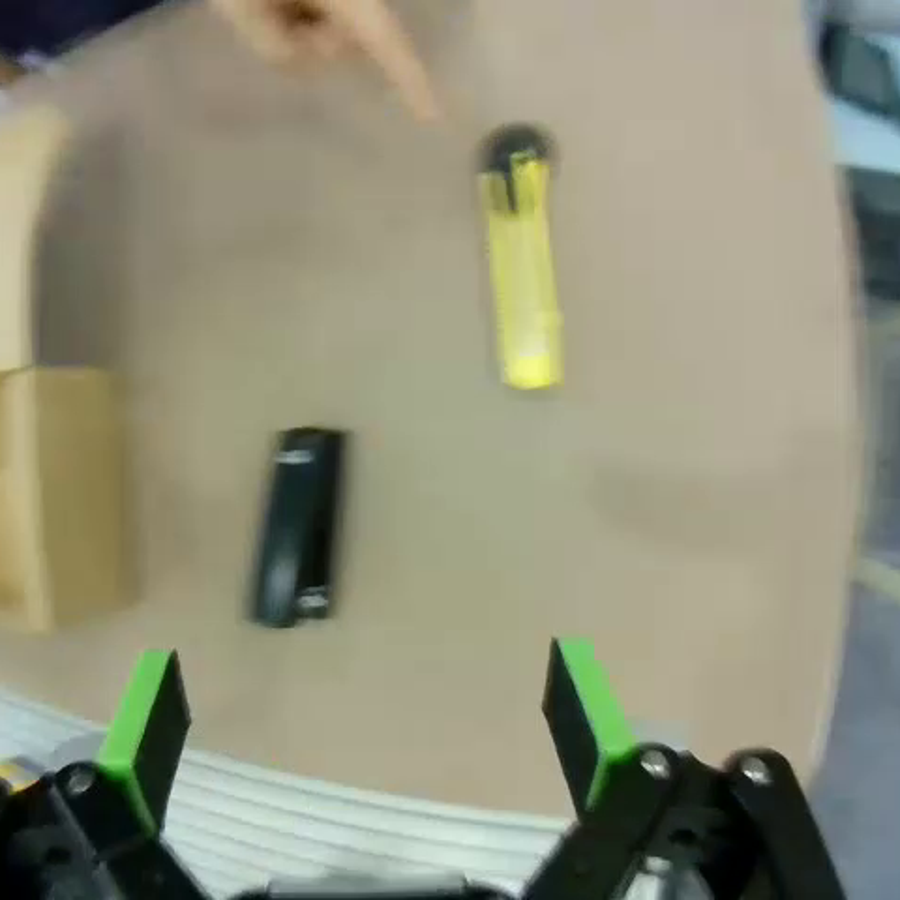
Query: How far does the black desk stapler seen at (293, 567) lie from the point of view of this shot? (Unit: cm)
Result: Somewhere near 37.9 cm.
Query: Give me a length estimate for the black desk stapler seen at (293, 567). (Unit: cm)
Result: It comes to about 11.5 cm.
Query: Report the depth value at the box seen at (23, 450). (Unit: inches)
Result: Estimated at 16.3 in.
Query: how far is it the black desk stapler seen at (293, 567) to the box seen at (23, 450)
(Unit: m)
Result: Estimated: 0.199 m.
